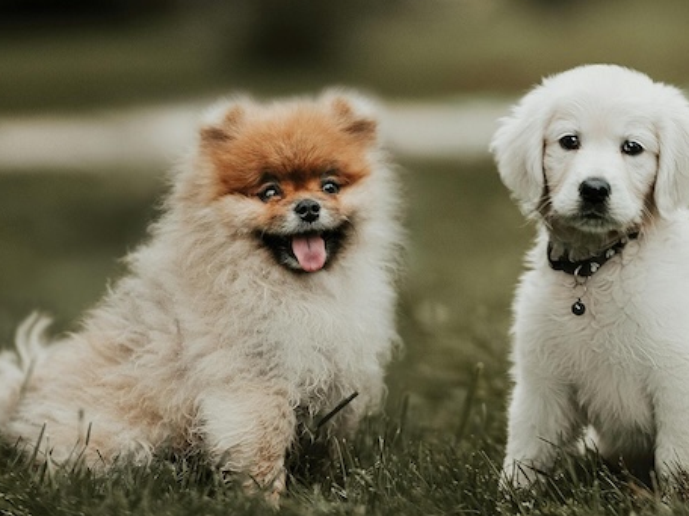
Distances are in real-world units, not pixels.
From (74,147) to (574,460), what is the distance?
12.7m

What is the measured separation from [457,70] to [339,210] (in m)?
16.5

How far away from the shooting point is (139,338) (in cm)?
382

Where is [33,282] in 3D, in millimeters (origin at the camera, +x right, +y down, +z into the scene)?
(-2233, 180, 9021)

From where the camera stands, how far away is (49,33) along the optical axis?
26999mm

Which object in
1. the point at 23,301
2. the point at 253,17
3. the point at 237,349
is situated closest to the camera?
the point at 237,349

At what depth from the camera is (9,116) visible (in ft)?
60.4

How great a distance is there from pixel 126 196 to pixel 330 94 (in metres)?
8.34

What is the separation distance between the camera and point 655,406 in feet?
11.2

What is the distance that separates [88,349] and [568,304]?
60.2 inches

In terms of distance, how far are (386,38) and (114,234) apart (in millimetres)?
14896

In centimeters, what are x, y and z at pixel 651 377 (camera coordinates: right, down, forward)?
(86, 34, 337)

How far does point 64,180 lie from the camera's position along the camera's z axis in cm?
1288

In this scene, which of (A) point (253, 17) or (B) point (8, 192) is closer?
(B) point (8, 192)

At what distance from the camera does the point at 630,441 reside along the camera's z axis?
3.56m

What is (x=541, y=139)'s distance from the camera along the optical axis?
3497 millimetres

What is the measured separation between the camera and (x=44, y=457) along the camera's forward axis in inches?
150

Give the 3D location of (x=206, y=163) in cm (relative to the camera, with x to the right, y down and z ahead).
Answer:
(-41, -28, 373)

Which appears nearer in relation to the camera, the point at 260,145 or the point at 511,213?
the point at 260,145

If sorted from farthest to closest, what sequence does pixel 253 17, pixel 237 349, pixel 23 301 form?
pixel 253 17
pixel 23 301
pixel 237 349

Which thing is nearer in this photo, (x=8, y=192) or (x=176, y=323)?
(x=176, y=323)

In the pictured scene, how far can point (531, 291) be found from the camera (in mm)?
3664

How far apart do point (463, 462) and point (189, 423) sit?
0.83 meters
